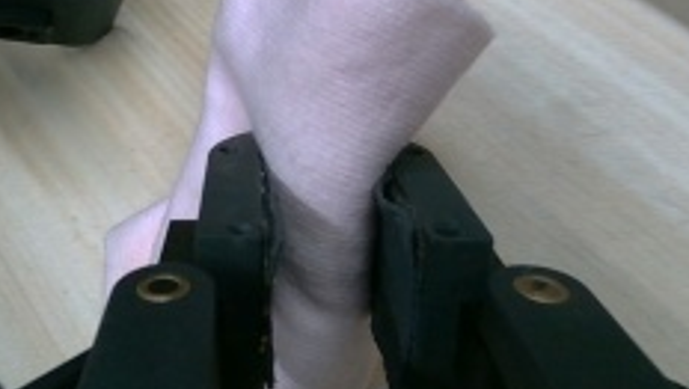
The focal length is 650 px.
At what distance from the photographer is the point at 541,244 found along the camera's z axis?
13.1 cm

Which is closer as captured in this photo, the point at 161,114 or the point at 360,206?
the point at 360,206

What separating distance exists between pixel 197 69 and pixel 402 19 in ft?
0.296

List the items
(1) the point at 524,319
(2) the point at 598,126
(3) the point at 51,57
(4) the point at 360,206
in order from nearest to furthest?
(1) the point at 524,319 < (4) the point at 360,206 < (2) the point at 598,126 < (3) the point at 51,57

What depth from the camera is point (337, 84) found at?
0.083 meters

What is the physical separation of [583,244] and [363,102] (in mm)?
66

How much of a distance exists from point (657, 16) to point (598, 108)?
0.077 ft

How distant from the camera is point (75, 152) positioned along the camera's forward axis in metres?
0.156

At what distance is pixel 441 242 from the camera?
7.5cm

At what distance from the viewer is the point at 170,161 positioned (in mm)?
150

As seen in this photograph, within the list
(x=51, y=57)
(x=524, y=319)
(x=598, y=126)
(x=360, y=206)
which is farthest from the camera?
(x=51, y=57)

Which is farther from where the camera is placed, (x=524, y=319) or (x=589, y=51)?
(x=589, y=51)

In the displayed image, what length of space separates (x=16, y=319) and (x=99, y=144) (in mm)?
46

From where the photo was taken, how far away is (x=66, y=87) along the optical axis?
6.35 inches

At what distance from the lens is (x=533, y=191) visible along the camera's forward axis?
134 mm

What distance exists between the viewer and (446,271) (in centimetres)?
7.5

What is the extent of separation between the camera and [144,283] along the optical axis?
6.8 centimetres

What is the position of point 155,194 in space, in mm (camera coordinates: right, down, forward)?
(-45, 0, 149)

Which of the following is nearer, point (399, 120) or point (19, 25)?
point (399, 120)

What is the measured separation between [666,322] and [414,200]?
6.7 centimetres

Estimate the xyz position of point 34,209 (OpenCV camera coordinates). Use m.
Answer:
(-0.078, 0.004, 0.154)

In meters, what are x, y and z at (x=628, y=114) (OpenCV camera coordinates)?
(0.055, -0.016, 0.134)
